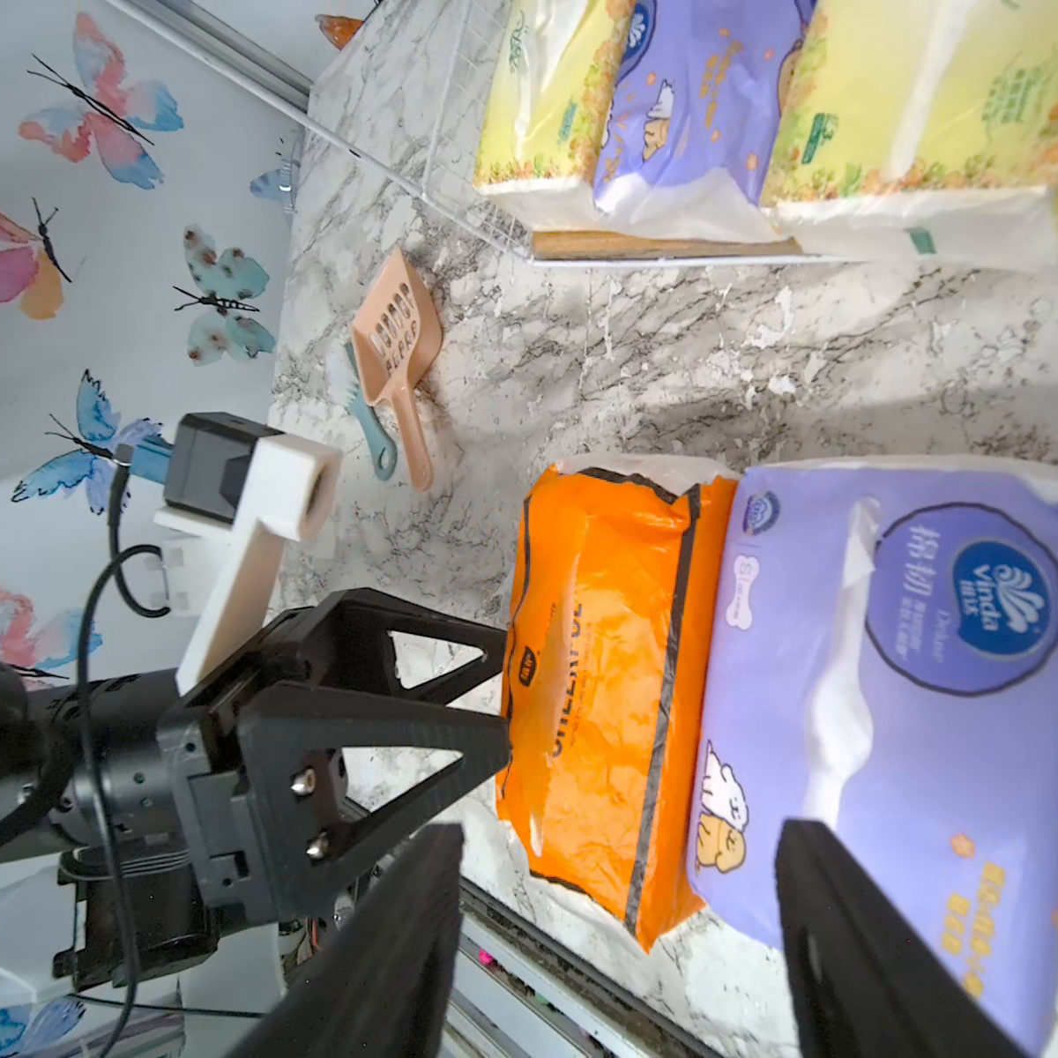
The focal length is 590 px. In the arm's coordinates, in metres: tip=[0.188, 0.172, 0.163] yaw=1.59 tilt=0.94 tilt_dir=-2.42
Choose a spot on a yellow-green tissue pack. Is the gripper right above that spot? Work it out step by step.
Yellow-green tissue pack: pixel (937, 160)
Spot straight below the gripper: (826, 779)
Gap right in the picture ≈ 0.042 m
Gap up in the picture ≈ 0.162 m
Picture right, in the arm's axes = (cos(yaw), sin(yaw)) = (cos(1.59), sin(1.59)) = (-0.019, 1.000)
Picture up, in the arm's axes = (-sin(yaw), cos(yaw)) = (-1.000, -0.019)
Move = gap right * picture right + gap up * picture up = 0.042 * (-0.019, 1.000) + 0.162 * (-1.000, -0.019) = (-0.163, 0.039) m
Target = tip + move = (0.188, 0.172) + (-0.163, 0.039) = (0.025, 0.211) m
Distance to move = sqrt((-0.163)^2 + 0.039^2) = 0.168 m
Lined up (within 0.02 m)? 0.168 >= 0.02, so no
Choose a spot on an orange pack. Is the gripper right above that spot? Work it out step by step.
Orange pack: pixel (620, 538)
Spot straight below the gripper: (826, 779)
Gap right in the picture ≈ -0.062 m
Gap up in the picture ≈ 0.068 m
Picture right, in the arm's axes = (cos(yaw), sin(yaw)) = (cos(1.59), sin(1.59)) = (-0.019, 1.000)
Picture up, in the arm's axes = (-sin(yaw), cos(yaw)) = (-1.000, -0.019)
Move = gap right * picture right + gap up * picture up = -0.062 * (-0.019, 1.000) + 0.068 * (-1.000, -0.019) = (-0.067, -0.063) m
Target = tip + move = (0.188, 0.172) + (-0.067, -0.063) = (0.121, 0.109) m
Distance to move = sqrt((-0.067)^2 + (-0.063)^2) = 0.092 m
Lined up (within 0.02 m)? 0.092 >= 0.02, so no
